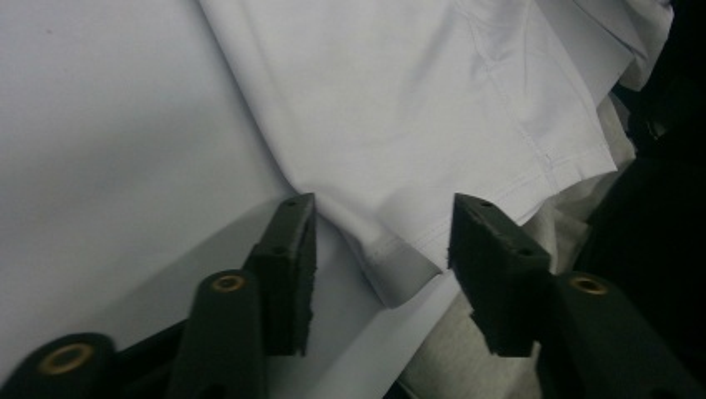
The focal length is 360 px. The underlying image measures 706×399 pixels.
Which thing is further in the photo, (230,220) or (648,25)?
(648,25)

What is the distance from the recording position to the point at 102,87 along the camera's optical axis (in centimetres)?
10.5

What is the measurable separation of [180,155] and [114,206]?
0.074 ft

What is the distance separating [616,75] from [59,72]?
0.304 meters

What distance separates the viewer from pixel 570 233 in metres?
0.315

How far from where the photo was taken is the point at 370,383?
0.386 ft

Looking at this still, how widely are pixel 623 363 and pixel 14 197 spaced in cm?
12.8

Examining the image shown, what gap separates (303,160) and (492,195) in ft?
0.279

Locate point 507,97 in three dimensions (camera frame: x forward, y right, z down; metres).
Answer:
(0.182, 0.078, -0.052)

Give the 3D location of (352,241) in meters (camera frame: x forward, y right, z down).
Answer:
(0.123, 0.000, 0.014)

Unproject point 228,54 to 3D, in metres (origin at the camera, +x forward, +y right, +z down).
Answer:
(0.125, -0.043, -0.051)

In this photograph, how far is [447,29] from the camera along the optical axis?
18.2cm

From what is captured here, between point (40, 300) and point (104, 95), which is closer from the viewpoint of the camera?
point (40, 300)

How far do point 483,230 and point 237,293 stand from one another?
5.5cm

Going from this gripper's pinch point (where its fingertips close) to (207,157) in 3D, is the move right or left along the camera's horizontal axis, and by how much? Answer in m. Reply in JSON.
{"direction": "left", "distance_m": 0.054}

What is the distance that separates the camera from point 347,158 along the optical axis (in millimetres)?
130

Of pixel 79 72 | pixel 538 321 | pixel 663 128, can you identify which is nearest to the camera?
pixel 538 321

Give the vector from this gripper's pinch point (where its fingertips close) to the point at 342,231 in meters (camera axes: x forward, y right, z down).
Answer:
(0.010, -0.013, 0.004)

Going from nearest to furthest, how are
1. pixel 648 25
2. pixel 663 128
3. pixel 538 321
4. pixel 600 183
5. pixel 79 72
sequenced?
pixel 538 321, pixel 79 72, pixel 648 25, pixel 600 183, pixel 663 128

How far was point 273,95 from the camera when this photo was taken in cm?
12.7

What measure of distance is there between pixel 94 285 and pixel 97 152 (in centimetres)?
3.6

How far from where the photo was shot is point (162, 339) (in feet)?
0.211

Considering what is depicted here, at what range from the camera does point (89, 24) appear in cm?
11.0

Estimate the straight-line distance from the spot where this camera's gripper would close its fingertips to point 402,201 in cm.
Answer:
2.3

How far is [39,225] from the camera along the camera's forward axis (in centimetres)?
8.7

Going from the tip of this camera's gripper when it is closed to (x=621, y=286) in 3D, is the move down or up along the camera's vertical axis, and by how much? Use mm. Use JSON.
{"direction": "down", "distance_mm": 57}
